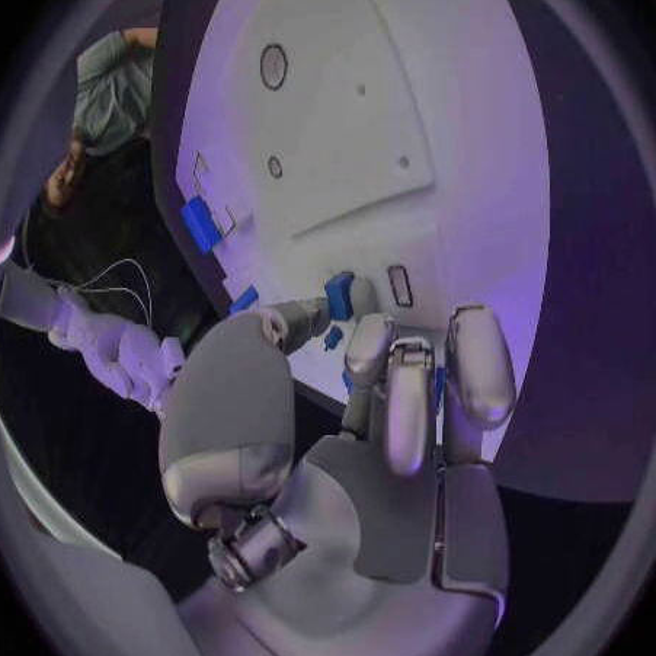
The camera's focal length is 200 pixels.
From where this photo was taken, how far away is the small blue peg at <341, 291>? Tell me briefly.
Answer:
The small blue peg at <341, 291> lies at roughly 4.7 inches from the camera.
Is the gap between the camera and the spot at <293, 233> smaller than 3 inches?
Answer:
no
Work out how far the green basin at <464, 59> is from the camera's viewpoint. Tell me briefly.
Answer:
This image doesn't seem to have a green basin in it.
